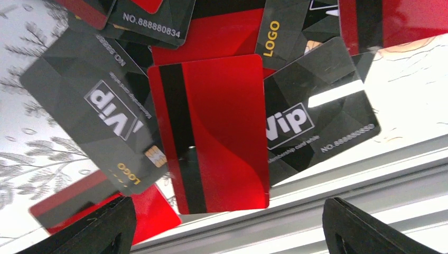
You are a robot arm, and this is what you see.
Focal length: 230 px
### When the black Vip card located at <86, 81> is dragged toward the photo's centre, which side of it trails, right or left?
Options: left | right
left

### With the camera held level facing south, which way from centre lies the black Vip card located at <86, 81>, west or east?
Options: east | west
east

